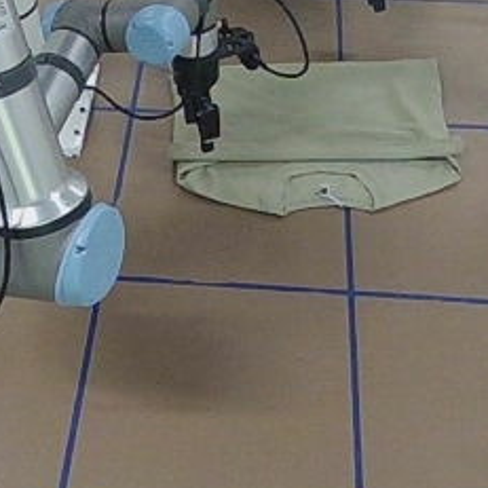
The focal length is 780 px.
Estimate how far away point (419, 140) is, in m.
1.405
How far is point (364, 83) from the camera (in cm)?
151.2
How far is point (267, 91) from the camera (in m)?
1.496
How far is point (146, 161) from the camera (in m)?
1.401
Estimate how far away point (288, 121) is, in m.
1.449
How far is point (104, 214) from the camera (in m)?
0.844
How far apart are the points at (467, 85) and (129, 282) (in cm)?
79.2
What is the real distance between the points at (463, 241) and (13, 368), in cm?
75.5
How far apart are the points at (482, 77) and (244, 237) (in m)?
0.636
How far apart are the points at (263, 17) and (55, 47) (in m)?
0.727
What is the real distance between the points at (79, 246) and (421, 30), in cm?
112.0
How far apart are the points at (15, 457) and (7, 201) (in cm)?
41.9
